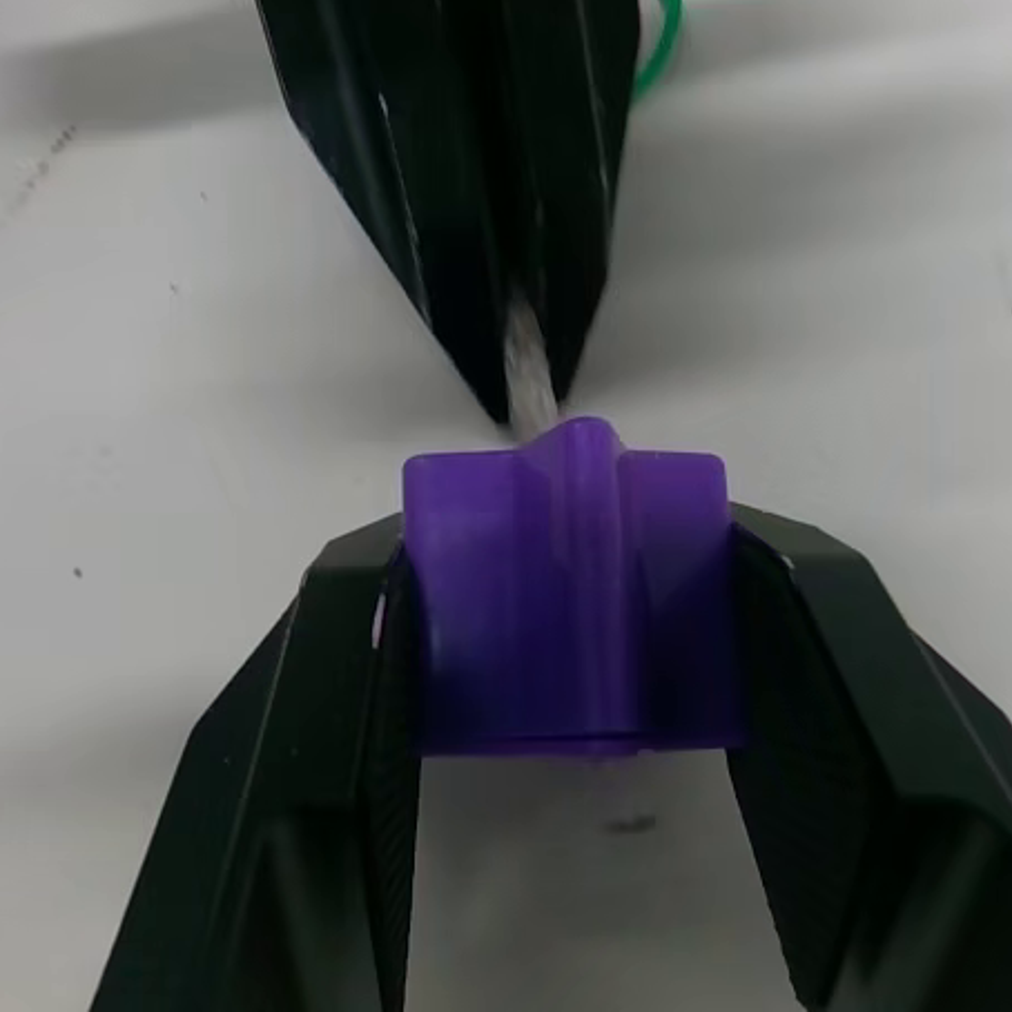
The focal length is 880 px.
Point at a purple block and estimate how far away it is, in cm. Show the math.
Pixel: (573, 598)
Edges: (564, 423), (578, 754)
Span in pixels = sqrt((578 - 564)**2 + (754 - 423)**2) = 331 px
Actual span ~ 2.9 cm
Distance from the camera = focal length * actual span / span in pixels = 880 * 2.9 / 331 = 7.7 cm
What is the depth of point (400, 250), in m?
0.085
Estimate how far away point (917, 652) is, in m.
0.065
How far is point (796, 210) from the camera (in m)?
0.118
